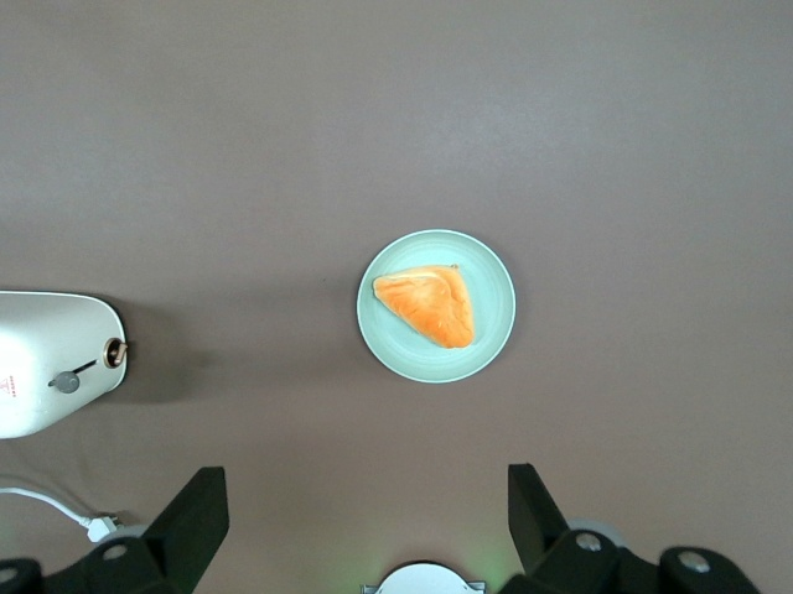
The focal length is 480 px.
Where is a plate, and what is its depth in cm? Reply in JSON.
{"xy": [409, 353], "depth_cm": 62.9}
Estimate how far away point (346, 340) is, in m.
0.641
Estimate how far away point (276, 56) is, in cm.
57.3
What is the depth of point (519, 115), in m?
0.582
